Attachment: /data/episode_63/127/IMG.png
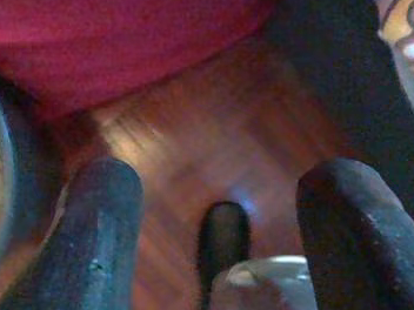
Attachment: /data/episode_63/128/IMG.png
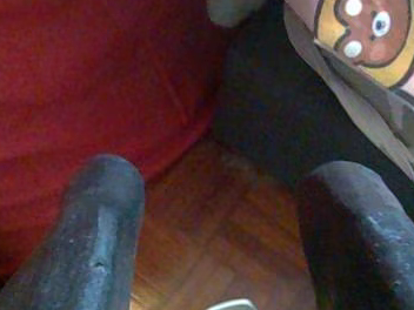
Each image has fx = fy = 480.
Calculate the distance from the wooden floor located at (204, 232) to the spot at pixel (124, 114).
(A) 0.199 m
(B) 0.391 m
(A)

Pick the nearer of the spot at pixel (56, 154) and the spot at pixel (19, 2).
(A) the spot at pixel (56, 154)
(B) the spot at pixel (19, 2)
(B)

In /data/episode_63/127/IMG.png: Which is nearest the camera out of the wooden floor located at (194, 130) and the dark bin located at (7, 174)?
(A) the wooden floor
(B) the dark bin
(B)

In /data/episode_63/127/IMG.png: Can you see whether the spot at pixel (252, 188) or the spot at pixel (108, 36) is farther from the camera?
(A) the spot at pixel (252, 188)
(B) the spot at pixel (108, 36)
(A)

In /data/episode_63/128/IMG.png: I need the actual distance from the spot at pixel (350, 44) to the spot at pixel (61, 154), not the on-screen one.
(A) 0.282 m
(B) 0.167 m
(A)

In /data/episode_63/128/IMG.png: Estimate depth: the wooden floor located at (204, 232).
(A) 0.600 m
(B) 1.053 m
(A)

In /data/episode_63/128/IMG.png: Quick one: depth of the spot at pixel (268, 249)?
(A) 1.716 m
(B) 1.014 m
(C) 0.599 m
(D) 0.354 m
(C)

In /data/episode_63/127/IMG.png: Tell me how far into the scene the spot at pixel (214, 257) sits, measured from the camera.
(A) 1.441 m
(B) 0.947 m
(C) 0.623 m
(C)

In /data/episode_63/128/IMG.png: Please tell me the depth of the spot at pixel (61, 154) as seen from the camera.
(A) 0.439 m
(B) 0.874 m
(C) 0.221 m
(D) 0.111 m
(A)

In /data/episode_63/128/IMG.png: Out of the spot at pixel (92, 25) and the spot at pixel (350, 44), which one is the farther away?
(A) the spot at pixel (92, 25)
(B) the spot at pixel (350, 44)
(A)

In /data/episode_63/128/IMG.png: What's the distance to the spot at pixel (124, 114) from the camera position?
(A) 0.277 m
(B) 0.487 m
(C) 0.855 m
(B)

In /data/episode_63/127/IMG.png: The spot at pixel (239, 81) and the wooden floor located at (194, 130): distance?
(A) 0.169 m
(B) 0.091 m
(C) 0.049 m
(B)

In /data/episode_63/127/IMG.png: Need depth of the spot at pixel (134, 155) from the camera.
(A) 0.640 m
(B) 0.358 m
(A)

